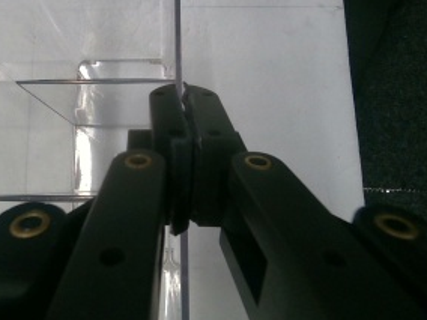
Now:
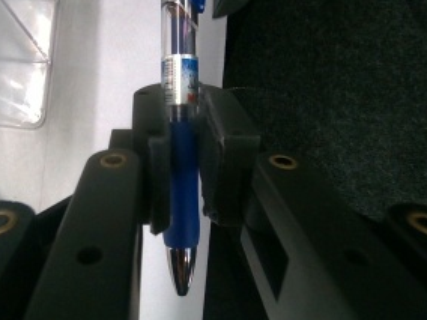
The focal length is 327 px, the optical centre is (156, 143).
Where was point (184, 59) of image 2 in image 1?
moved
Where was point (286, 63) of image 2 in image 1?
[425, 154]
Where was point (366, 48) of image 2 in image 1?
out of view
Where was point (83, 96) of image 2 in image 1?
hidden
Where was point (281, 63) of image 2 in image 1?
[420, 155]
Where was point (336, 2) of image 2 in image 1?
out of view
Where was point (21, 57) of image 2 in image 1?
hidden
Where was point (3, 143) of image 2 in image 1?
hidden
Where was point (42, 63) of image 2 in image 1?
hidden
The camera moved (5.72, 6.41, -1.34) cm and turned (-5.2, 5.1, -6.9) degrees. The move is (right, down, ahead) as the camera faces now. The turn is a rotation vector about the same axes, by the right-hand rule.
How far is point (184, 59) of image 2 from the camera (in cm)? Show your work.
Match in image 1: it moved, so can't triangulate
Depth by eye ≈ 9.0 cm
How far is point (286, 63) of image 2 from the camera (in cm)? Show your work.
Match in image 1: (425, 154)
Lens distortion: small
Corrected for the turn = (425, 154) rotated by (5.2, -5.1, 6.9) degrees = (377, 153)
Disparity in x = 377 - 286 = 91 px
Pixels from centre = 377 - 156 = 221 px
Depth = (focal length × move right - pixels from centre × move ahead) / disparity = (327 × 5.72 - 221 × (-1.34)) / 91 = (1870.44 - (-296.14)) / 91 = 2166.58 / 91 = 23.8 cm
